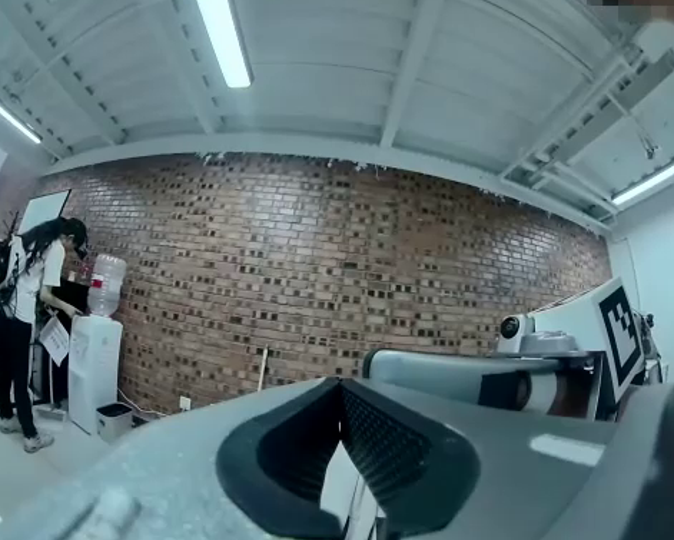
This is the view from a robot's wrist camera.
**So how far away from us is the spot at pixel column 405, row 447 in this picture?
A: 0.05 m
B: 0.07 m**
B

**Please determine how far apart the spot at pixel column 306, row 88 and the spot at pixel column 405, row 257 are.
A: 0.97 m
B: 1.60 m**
B

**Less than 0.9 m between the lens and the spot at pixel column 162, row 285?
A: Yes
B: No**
B

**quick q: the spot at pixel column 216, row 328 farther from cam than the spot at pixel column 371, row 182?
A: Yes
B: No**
B

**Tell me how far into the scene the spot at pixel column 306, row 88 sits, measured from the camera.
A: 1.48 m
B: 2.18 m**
A

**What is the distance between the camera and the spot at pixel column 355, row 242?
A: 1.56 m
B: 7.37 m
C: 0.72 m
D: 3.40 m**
A

